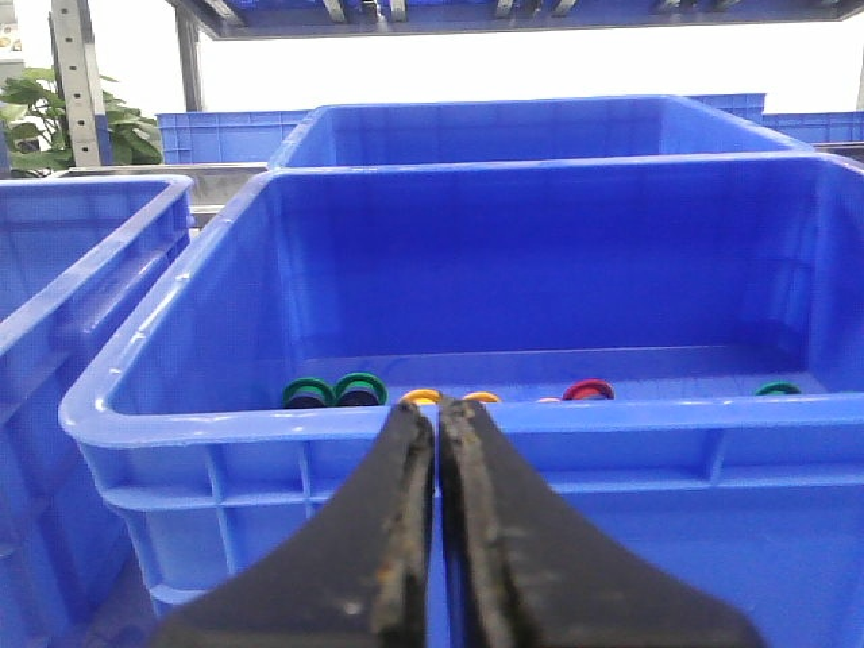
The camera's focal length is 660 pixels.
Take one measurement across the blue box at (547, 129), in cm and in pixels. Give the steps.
Physical size ≈ 42.8 cm
Edges: (288, 138), (751, 123)
Apparent size = √((751 − 288)² + (138 − 123)²) = 463 px
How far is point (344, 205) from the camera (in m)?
0.494
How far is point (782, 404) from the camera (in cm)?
21.3
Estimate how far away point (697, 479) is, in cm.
22.2
